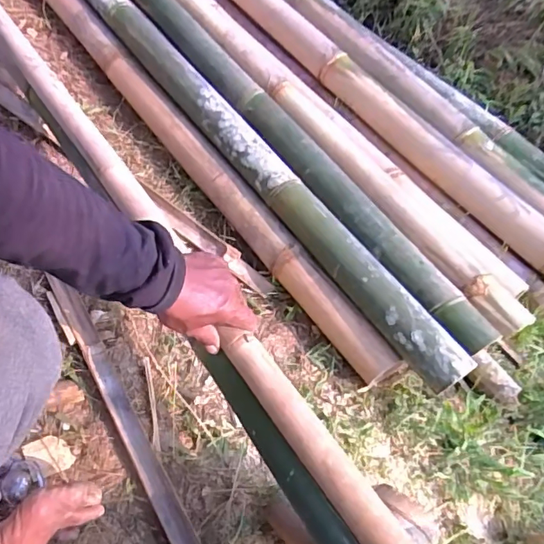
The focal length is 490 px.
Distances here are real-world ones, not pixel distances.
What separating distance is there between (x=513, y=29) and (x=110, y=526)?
1.560 meters

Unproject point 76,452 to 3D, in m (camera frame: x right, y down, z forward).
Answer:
(-0.261, 0.241, 0.596)

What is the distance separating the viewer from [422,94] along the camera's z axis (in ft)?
3.920

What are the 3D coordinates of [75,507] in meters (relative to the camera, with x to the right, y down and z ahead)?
(-0.223, 0.268, 0.501)

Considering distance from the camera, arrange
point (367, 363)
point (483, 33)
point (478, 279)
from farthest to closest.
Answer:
point (483, 33) → point (478, 279) → point (367, 363)

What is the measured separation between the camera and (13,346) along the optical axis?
277 millimetres

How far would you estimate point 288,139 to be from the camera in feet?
3.293

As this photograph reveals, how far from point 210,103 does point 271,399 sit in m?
0.642

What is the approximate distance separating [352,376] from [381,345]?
0.070 meters

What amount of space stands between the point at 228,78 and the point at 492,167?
0.568m

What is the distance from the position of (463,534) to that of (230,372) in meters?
0.413

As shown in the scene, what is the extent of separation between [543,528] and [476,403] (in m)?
0.190

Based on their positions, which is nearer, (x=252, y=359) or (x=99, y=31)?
(x=252, y=359)

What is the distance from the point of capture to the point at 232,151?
921mm

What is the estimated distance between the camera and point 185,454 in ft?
2.109

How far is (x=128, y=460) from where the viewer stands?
599mm

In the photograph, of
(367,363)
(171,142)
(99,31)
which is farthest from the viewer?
(99,31)

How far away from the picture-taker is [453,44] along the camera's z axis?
1466 mm

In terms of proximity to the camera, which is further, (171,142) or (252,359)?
(171,142)

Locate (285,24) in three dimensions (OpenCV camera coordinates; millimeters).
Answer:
(19, -646, 1404)

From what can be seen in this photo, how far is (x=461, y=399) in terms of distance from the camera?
2.725 feet

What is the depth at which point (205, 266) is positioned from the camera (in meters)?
0.510

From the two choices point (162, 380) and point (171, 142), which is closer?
point (162, 380)
